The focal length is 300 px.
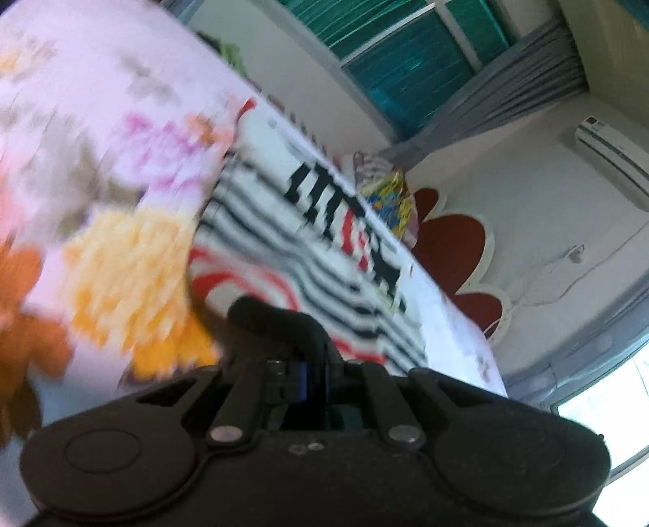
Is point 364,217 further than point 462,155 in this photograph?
No

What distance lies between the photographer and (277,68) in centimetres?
158.3

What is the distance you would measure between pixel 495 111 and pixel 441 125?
0.491 meters

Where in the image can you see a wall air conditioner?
(613,158)

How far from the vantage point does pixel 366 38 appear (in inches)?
59.65

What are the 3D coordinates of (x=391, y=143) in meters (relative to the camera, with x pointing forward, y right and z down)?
(2.044, 0.549, -0.971)

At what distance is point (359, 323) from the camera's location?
335mm

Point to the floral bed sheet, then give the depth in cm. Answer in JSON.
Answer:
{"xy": [102, 170], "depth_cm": 15.0}

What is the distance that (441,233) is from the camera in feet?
6.155

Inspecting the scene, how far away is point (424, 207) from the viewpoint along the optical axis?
2095 mm

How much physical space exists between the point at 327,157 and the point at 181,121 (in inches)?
67.87

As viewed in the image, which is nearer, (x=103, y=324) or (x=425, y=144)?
(x=103, y=324)

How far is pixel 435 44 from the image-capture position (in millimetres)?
1521

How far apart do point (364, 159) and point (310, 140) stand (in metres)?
0.376

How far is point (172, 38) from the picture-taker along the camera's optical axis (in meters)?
0.344

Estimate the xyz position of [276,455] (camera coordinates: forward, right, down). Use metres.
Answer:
(0.053, -0.008, 0.037)

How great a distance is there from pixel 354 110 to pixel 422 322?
5.864 feet

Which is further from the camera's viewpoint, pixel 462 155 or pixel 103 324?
pixel 462 155

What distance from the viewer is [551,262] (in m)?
1.305
